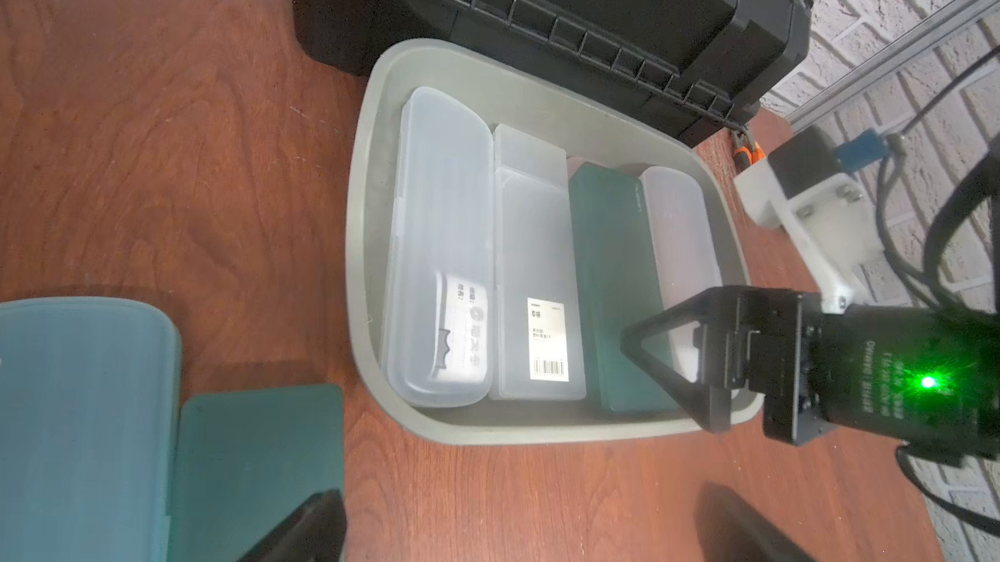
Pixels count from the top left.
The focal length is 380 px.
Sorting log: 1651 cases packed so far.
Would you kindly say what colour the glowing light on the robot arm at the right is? The glowing light is green.
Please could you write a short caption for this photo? A robot gripper reaches over a bin of plastic cases on a wooden table.
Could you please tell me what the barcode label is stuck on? The barcode label is on a translucent, frosted case.
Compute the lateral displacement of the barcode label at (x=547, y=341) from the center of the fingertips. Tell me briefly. 1.7 centimetres to the right, more or less.
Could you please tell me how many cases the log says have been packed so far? 1651 cases
